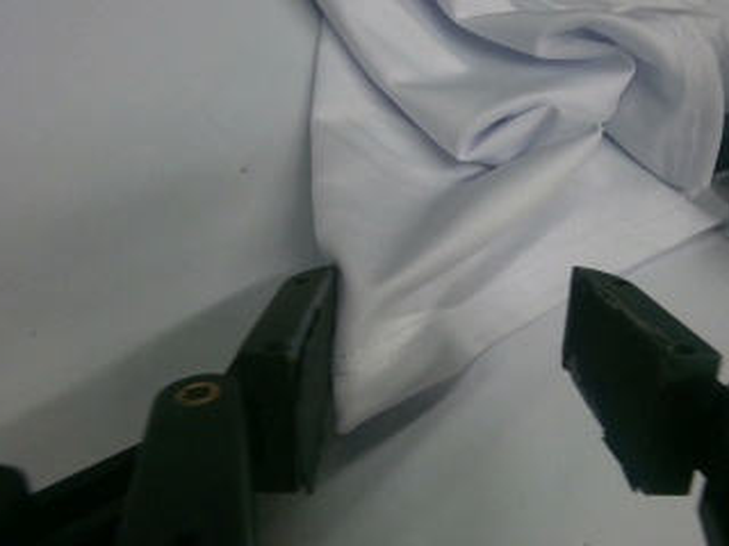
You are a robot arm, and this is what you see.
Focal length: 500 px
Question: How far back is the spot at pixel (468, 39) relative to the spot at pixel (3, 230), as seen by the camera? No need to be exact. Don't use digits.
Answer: seven centimetres

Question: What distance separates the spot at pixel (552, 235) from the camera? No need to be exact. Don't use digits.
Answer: sixteen centimetres

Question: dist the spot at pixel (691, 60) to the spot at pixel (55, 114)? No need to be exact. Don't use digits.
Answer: nineteen centimetres

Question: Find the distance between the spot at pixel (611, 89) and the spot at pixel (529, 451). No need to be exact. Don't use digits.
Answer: twelve centimetres

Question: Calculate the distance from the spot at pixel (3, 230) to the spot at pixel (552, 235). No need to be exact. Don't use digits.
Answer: fourteen centimetres

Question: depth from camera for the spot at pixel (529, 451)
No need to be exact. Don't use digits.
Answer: twelve centimetres

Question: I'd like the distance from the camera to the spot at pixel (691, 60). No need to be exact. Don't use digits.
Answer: fifteen centimetres

